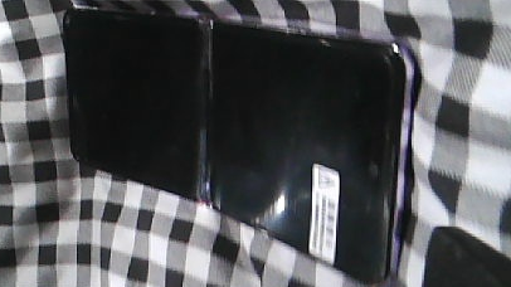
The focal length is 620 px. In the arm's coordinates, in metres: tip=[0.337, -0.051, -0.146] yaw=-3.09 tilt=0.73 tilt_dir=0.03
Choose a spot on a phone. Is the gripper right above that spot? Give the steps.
Phone: pixel (235, 141)
Spot straight below the gripper: (414, 149)
Gap right in the picture ≈ -0.069 m
Gap up in the picture ≈ -0.018 m
Picture right, in the arm's axes = (cos(yaw), sin(yaw)) = (cos(-3.09), sin(-3.09)) = (-0.999, -0.052)
Picture up, in the arm's axes = (-sin(yaw), cos(yaw)) = (0.052, -0.999)
Move = gap right × picture right + gap up × picture up = -0.069 × (-0.999, -0.052) + (-0.018) × (0.052, -0.999) = (0.068, 0.022) m
Goal = tip + move = (0.337, -0.051) + (0.068, 0.022) = (0.405, -0.029) m
Distance to move = √(0.068² + 0.022²) = 0.071 m
Lined up (within 0.02 m)? 0.071 ≥ 0.02, so no
